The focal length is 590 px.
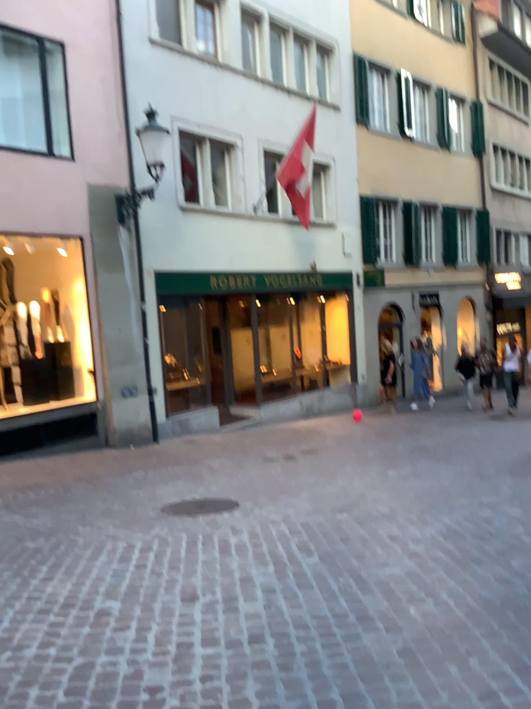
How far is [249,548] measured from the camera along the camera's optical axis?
392cm

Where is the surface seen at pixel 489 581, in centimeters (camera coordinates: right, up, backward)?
(122, -127, -321)

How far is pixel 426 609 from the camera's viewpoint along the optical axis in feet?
9.56

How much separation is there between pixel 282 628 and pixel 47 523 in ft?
8.44

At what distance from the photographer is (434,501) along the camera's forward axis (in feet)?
15.8

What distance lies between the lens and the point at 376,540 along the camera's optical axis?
4.00 m

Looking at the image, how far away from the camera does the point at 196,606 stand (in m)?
3.03

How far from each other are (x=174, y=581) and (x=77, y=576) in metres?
0.61

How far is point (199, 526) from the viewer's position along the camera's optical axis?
445cm

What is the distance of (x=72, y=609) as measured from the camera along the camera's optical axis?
120 inches

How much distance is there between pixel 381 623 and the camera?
9.15ft

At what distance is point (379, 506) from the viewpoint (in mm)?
4762

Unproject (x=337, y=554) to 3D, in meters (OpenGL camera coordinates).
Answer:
(0.46, -1.31, -3.75)

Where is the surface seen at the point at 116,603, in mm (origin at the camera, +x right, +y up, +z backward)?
(-775, -1343, -3096)
